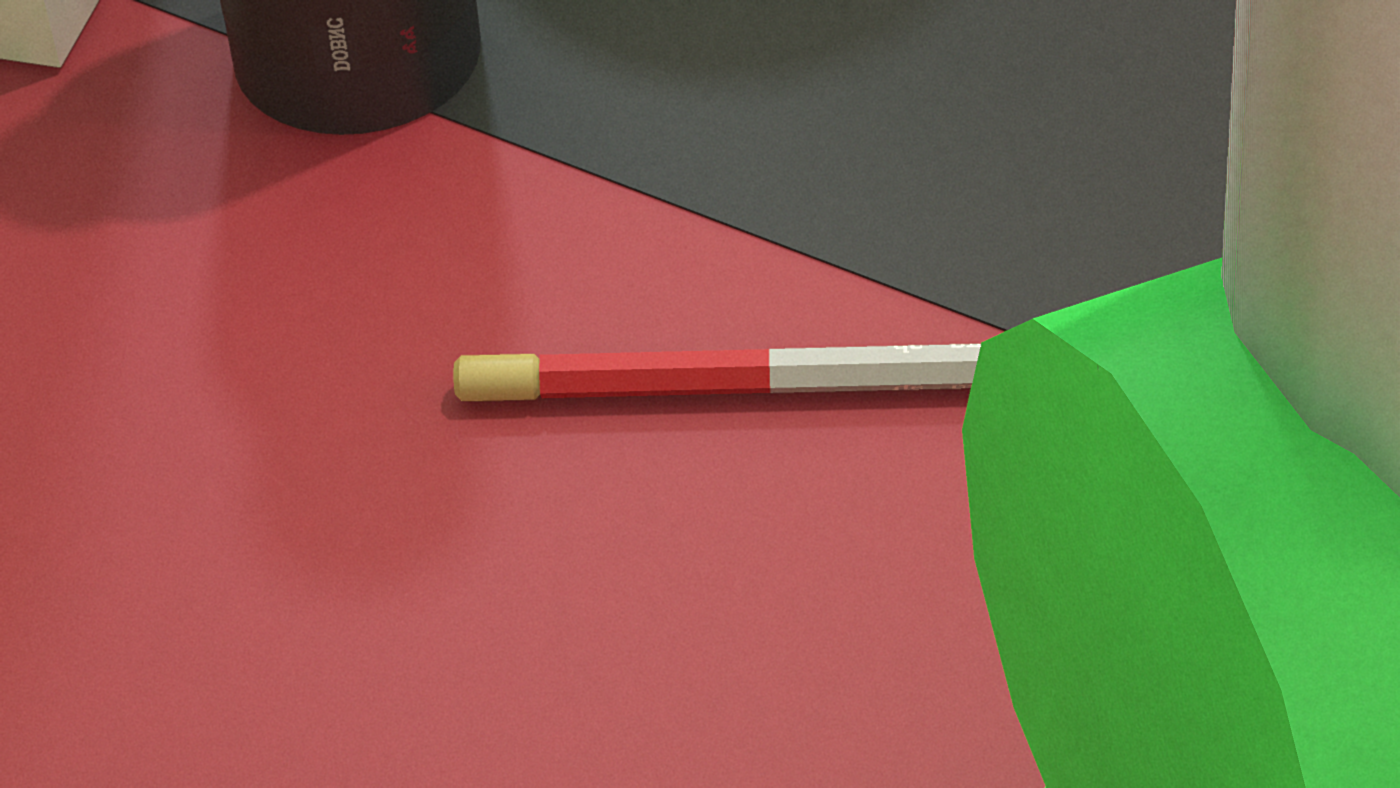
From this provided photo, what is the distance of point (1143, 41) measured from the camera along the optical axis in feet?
1.87

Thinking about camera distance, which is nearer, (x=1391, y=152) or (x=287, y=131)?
(x=1391, y=152)

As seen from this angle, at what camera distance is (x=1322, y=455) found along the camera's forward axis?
0.30 m

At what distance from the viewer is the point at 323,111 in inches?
21.93

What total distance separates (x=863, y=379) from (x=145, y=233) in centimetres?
12.9

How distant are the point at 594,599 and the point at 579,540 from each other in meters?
0.01

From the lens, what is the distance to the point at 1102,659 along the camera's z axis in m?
0.33

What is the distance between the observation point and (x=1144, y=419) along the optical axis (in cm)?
30.2

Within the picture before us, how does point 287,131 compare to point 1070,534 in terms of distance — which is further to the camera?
point 287,131

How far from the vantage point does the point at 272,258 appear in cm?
54.2

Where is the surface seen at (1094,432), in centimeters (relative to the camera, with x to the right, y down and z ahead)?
(3.9, 0.4, 31.6)

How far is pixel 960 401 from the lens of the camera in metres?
0.51

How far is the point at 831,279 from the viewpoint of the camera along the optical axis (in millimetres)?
533

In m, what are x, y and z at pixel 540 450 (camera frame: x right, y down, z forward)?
(-0.025, 0.009, 0.510)

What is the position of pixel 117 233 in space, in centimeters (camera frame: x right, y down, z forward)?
(-10.0, -2.7, 54.7)

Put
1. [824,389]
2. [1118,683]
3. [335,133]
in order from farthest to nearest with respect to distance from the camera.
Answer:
[335,133] → [824,389] → [1118,683]

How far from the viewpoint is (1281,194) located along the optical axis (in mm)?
290

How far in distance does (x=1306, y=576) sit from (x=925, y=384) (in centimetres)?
21.9

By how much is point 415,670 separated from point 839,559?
0.221ft

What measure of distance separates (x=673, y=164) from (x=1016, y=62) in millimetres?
65

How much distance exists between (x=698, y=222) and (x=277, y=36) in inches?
3.11

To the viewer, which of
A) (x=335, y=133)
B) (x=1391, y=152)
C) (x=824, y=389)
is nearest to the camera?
(x=1391, y=152)
